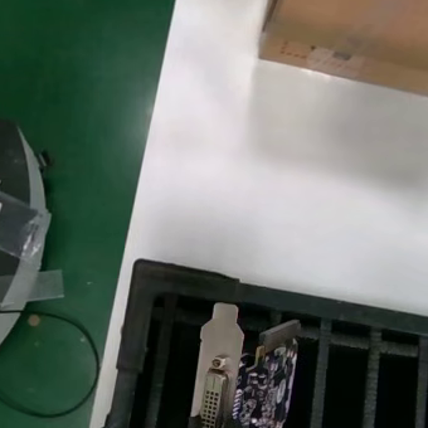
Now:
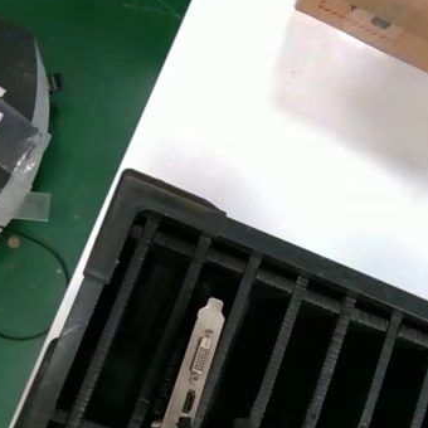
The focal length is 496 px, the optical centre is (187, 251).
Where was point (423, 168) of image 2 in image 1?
[415, 180]
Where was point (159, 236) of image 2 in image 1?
[179, 312]
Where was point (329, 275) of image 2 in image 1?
[349, 316]
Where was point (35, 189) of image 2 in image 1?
[45, 267]
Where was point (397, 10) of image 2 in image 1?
[355, 43]
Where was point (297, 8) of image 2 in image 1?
[261, 57]
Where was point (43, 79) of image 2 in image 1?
[32, 161]
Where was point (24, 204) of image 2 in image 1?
[38, 285]
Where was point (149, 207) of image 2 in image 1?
[164, 289]
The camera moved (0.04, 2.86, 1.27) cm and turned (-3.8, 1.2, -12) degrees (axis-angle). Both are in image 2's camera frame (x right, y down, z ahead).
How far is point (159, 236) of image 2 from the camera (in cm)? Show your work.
Match in image 1: (179, 312)
Lens distortion: small
Without the rotation = (179, 312) rotated by (3.8, -1.2, 12) degrees = (160, 275)
Disparity in y = 275 − 236 = 39 px
Pixels from centre = 275 − 251 = 24 px
Depth = (focal length × move down − pixels from centre × move ahead) ÷ disparity = (496 × 2.86 − 24 × 1.27) ÷ 39 = (1418.56 − 30.48) ÷ 39 = 1388.08 ÷ 39 = 35.6 cm
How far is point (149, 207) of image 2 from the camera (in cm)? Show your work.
Match in image 1: (164, 289)
Lens distortion: small
Without the rotation = (164, 289) rotated by (3.8, -1.2, 12) degrees = (150, 250)
Disparity in y = 250 − 207 = 43 px
Pixels from centre = 250 − 251 = -1 px
Depth = (focal length × move down − pixels from centre × move ahead) ÷ disparity = (496 × 2.86 − (-1) × 1.27) ÷ 43 = (1418.56 − (-1.27)) ÷ 43 = 1419.83 ÷ 43 = 33.0 cm
